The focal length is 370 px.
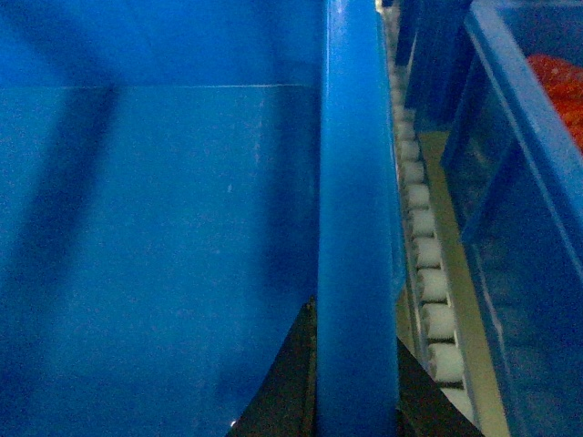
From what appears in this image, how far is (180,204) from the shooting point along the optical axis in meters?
0.269

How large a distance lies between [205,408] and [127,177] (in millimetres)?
177

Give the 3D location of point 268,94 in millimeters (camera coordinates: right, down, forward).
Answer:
(-25, -109, 302)

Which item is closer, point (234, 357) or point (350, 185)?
point (350, 185)

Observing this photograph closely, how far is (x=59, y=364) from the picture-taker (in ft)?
0.747

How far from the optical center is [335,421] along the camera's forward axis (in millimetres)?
68

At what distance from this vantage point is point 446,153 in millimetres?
386

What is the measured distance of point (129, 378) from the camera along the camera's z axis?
8.76 inches

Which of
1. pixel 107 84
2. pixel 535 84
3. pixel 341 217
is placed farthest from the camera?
pixel 107 84

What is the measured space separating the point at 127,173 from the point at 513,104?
0.269m

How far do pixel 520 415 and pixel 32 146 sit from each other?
42.3cm

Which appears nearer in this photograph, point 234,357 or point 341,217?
point 341,217

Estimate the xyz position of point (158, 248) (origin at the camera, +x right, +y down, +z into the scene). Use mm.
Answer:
(-97, 16, 256)

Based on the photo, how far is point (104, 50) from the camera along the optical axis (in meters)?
0.279

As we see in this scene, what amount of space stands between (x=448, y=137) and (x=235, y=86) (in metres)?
0.224

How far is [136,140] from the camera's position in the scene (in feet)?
0.963

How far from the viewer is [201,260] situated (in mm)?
250

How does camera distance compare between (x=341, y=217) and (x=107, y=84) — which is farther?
(x=107, y=84)

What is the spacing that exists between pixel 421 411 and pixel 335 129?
0.062 metres

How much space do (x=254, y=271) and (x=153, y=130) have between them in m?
0.149

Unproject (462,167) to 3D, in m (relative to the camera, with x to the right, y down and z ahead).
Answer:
(0.160, -0.058, 0.355)

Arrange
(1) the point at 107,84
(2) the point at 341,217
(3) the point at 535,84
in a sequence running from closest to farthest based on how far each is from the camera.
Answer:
(2) the point at 341,217 → (3) the point at 535,84 → (1) the point at 107,84

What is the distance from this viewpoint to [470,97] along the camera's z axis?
30.9 cm
